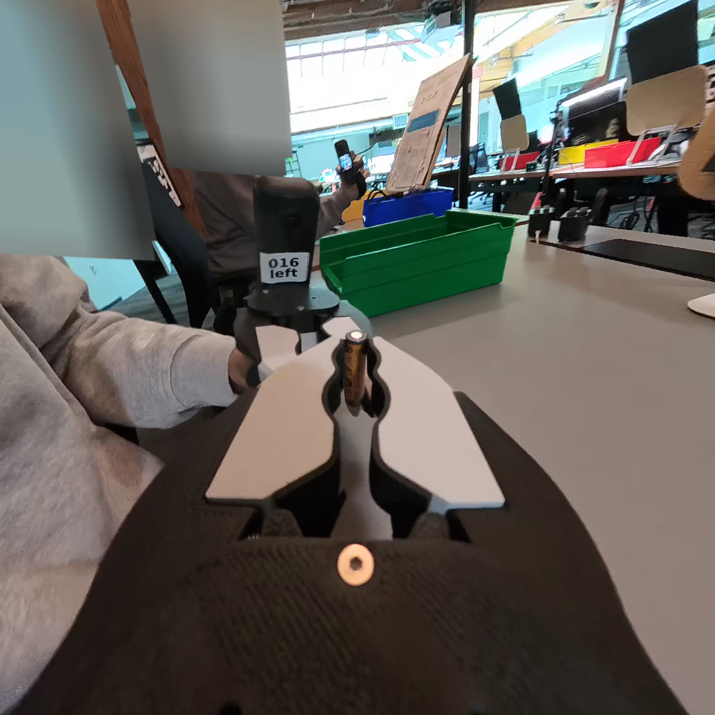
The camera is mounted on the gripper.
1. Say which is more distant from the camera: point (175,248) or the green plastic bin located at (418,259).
Point (175,248) is further.
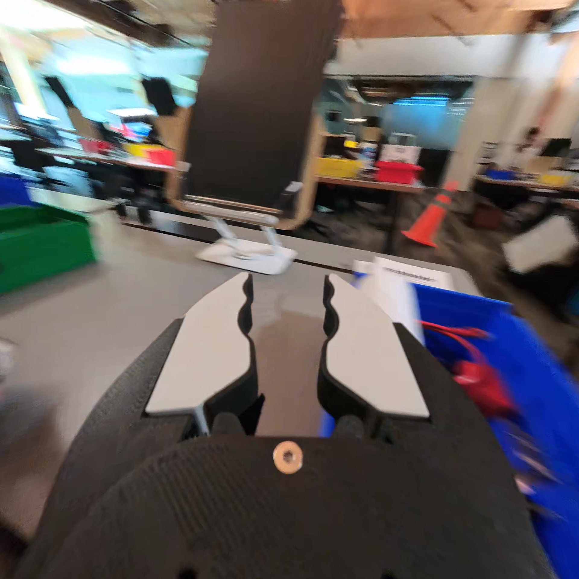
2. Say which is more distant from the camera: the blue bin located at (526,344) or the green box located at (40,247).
The green box is further.
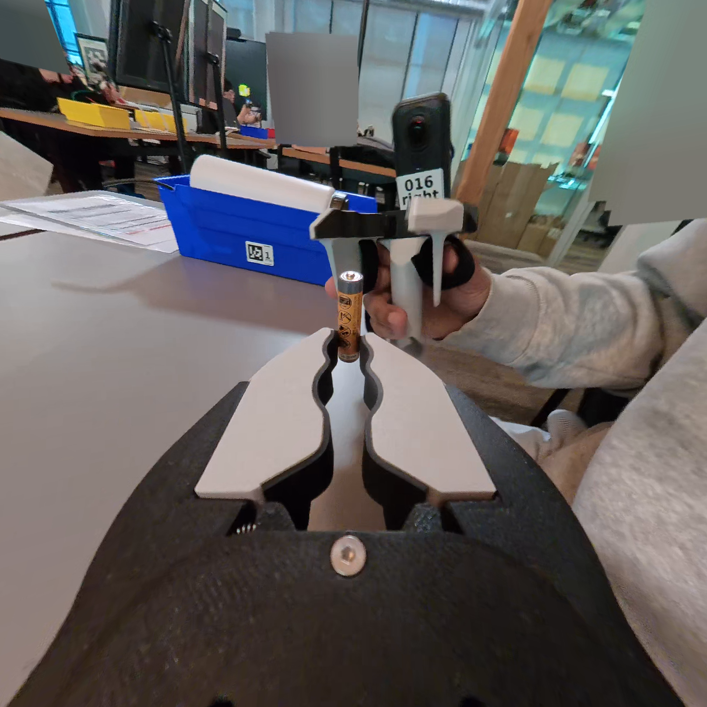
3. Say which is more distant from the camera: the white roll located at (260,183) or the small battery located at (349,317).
The white roll is further.
